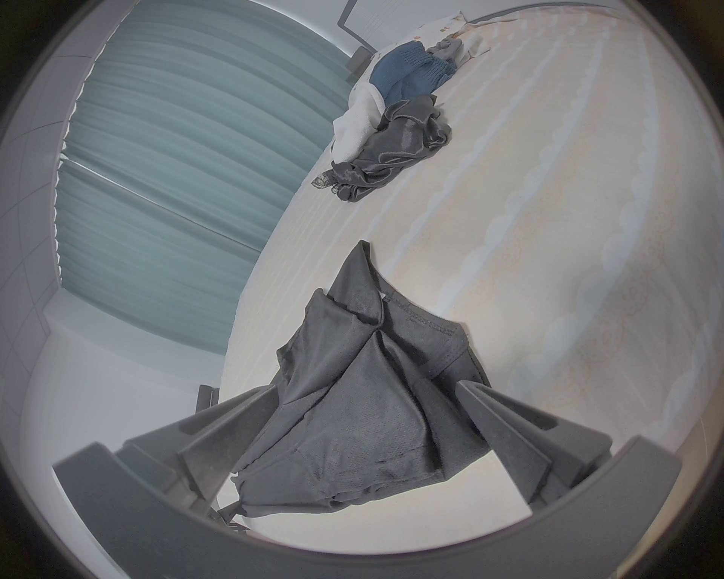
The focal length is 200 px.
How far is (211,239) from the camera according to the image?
4.391 ft

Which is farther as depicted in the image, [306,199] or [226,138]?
[226,138]

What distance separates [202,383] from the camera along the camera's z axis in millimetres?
1760

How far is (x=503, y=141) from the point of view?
0.134 meters

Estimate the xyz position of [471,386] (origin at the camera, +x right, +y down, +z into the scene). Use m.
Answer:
(0.050, 0.044, 0.077)

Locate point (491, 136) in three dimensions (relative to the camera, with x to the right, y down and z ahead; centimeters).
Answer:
(13.4, -15.9, 14.6)

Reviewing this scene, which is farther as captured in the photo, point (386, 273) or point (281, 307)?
point (281, 307)

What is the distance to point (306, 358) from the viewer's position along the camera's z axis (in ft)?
0.763

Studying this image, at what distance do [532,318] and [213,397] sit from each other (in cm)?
274.1

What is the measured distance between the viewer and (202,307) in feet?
5.478

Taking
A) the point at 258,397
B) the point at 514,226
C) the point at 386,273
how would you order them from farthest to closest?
the point at 386,273 > the point at 514,226 > the point at 258,397

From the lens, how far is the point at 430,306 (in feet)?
0.487

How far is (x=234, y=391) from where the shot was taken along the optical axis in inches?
22.91

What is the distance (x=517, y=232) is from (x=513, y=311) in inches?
2.21

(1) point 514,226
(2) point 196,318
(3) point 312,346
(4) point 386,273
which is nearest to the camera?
(1) point 514,226

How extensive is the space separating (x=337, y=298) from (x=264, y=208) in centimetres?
150.4

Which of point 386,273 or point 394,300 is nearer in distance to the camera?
point 394,300

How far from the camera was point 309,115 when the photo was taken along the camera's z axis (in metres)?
1.073

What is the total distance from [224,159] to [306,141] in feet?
1.968

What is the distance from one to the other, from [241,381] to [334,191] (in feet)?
1.989

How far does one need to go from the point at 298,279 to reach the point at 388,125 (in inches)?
12.82

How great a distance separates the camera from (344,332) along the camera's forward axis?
18.7cm

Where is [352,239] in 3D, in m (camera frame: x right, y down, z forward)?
(-0.015, -0.074, 0.284)
